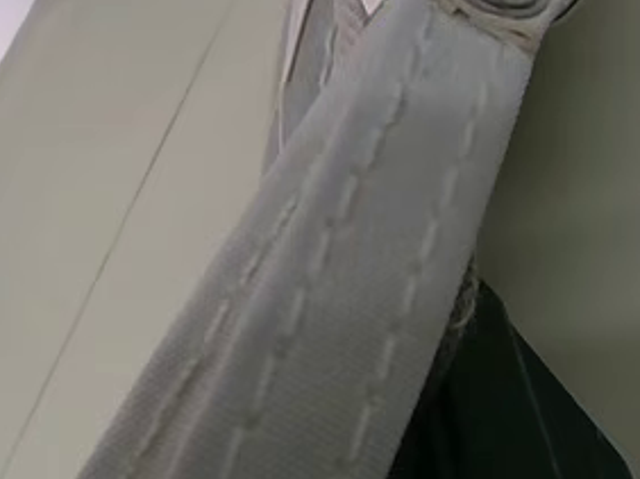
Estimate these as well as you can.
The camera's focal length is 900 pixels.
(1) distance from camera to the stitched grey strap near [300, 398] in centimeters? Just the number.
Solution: 6.0
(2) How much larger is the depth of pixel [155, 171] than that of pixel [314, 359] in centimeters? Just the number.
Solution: 24.3
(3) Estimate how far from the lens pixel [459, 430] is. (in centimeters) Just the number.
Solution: 6.7
